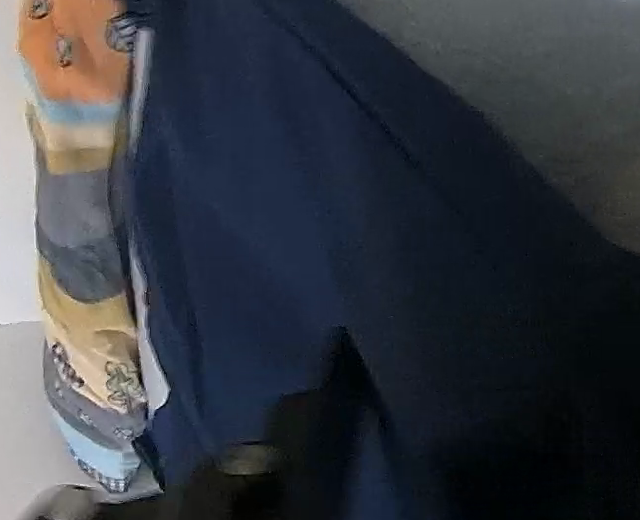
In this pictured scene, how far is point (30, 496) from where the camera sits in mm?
1162

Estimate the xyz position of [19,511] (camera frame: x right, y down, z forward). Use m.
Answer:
(-0.672, 0.555, 1.131)

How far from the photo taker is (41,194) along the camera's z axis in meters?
0.699

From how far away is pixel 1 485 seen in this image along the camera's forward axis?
1.160 m

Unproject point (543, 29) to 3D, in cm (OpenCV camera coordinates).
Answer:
(3.5, -3.7, 8.7)

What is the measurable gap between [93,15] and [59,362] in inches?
25.96

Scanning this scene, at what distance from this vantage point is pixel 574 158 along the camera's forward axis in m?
0.086

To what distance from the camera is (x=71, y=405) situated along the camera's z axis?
3.364 feet

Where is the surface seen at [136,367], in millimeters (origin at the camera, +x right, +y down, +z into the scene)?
(-298, 176, 940)

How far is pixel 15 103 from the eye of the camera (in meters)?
1.098

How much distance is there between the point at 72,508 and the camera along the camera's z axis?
0.076 meters

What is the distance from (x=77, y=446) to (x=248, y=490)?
120.1 centimetres

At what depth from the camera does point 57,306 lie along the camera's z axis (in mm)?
854

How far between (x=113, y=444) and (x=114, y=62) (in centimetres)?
74.9

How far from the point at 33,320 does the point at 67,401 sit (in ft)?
1.892

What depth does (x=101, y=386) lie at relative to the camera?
3.113 ft
